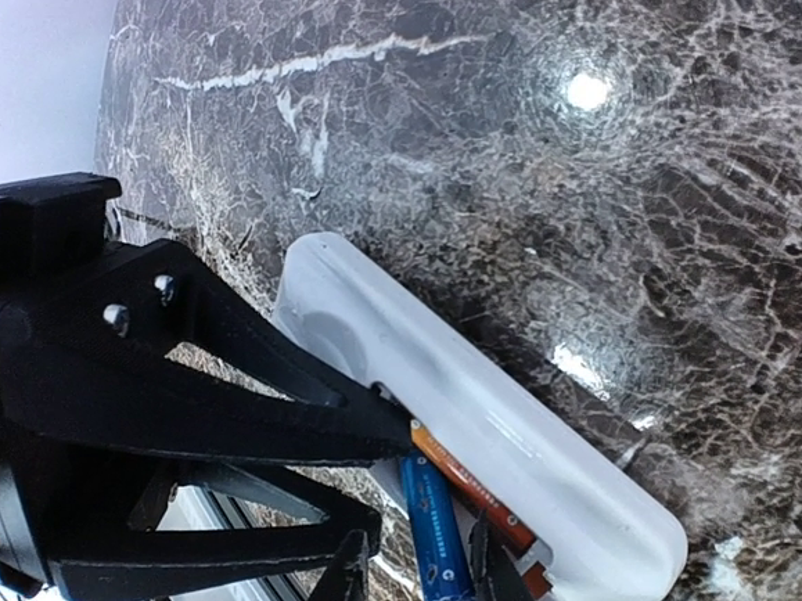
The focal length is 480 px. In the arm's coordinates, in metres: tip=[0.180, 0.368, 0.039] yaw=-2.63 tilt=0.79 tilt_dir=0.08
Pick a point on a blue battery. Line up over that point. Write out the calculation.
Blue battery: at (438, 542)
Where the gripper would land: (419, 549)
Offset right in the picture: about 0.006 m
Offset up in the picture: about 0.004 m
Picture right, in the arm's axes = (cos(yaw), sin(yaw)) = (cos(-2.63), sin(-2.63)) = (-0.872, -0.490)
Picture up, in the arm's axes = (-sin(yaw), cos(yaw)) = (0.490, -0.872)
Move = offset right * picture right + offset up * picture up = 0.006 * (-0.872, -0.490) + 0.004 * (0.490, -0.872) = (-0.003, -0.006) m
Goal = tip + move = (0.180, 0.368) + (-0.003, -0.006) = (0.177, 0.362) m
Distance to move = sqrt((-0.003)^2 + (-0.006)^2) = 0.007 m
Lined up before moving (within 0.02 m)? 0.007 < 0.02, so yes
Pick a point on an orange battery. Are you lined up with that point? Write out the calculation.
Orange battery: at (473, 490)
Where the gripper would land: (419, 549)
Offset right in the picture: about 0.006 m
Offset up in the picture: about 0.013 m
Picture right, in the arm's axes = (cos(yaw), sin(yaw)) = (cos(-2.63), sin(-2.63)) = (-0.872, -0.490)
Picture up, in the arm's axes = (-sin(yaw), cos(yaw)) = (0.490, -0.872)
Move = offset right * picture right + offset up * picture up = 0.006 * (-0.872, -0.490) + 0.013 * (0.490, -0.872) = (0.001, -0.014) m
Goal = tip + move = (0.180, 0.368) + (0.001, -0.014) = (0.181, 0.354) m
Distance to move = sqrt(0.001^2 + (-0.014)^2) = 0.014 m
Lined up (within 0.02 m)? 0.014 < 0.02, so yes
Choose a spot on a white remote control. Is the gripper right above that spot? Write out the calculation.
White remote control: at (542, 460)
Where the gripper would land: (419, 549)
Offset right in the picture: about 0.021 m
Offset up in the picture: about 0.024 m
Picture right, in the arm's axes = (cos(yaw), sin(yaw)) = (cos(-2.63), sin(-2.63)) = (-0.872, -0.490)
Picture up, in the arm's axes = (-sin(yaw), cos(yaw)) = (0.490, -0.872)
Move = offset right * picture right + offset up * picture up = 0.021 * (-0.872, -0.490) + 0.024 * (0.490, -0.872) = (-0.007, -0.031) m
Goal = tip + move = (0.180, 0.368) + (-0.007, -0.031) = (0.173, 0.337) m
Distance to move = sqrt((-0.007)^2 + (-0.031)^2) = 0.032 m
Lined up (within 0.02 m)? 0.032 >= 0.02, so no
